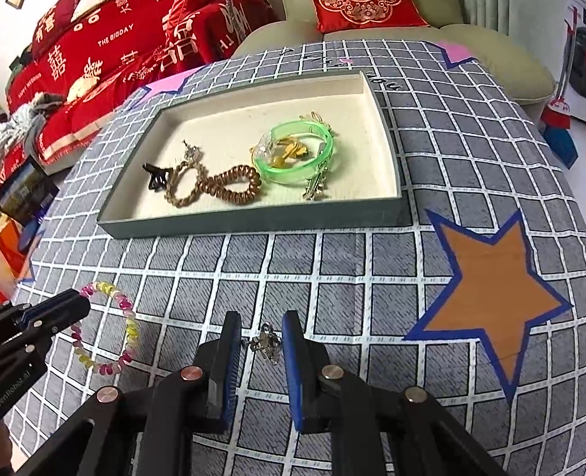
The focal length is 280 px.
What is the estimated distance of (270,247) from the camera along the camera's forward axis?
22.4 cm

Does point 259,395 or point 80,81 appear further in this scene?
point 80,81

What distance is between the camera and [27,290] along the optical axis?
0.867ft

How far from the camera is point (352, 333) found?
0.176m

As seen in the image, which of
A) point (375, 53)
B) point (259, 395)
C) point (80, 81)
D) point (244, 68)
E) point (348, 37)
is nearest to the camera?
point (259, 395)

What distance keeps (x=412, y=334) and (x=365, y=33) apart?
3.046 feet

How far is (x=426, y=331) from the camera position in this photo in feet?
0.541

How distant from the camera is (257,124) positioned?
1.036ft

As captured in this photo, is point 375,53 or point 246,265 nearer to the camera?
point 246,265

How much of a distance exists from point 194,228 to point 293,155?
0.384 feet

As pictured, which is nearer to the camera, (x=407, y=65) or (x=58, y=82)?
(x=407, y=65)

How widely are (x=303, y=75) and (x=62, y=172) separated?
1.968 m

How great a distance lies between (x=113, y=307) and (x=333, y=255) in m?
0.209

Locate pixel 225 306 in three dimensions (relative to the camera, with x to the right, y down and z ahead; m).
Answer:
(-0.051, 0.053, 0.203)

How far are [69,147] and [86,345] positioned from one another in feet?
5.003

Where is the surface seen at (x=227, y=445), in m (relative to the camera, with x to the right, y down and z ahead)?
(-0.040, 0.140, 0.145)

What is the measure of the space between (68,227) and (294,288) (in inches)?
13.84

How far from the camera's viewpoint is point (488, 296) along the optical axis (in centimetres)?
16.6

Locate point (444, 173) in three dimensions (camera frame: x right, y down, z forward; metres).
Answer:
(0.144, -0.061, 0.230)

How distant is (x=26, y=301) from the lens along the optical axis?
0.832 ft

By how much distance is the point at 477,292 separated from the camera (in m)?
0.170

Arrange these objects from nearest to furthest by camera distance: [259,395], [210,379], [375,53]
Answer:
[210,379] → [259,395] → [375,53]

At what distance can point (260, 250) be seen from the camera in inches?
8.82
